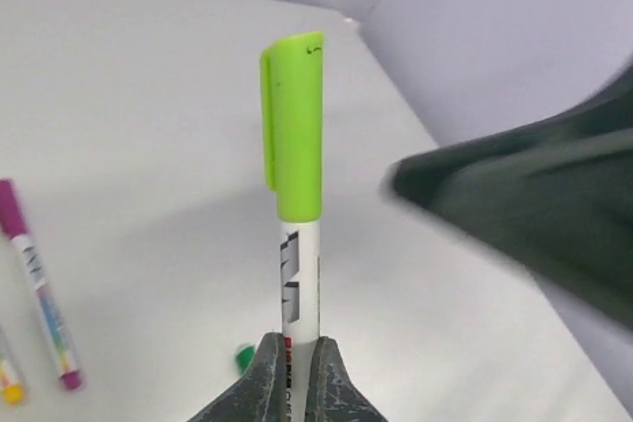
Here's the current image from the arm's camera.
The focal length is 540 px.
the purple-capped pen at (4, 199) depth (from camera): 32.3 cm.
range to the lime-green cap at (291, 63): 11.4 cm.
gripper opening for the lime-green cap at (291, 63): 1.3 cm.
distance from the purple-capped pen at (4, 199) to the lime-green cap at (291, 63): 28.3 cm.
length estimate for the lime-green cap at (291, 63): 4.1 cm.
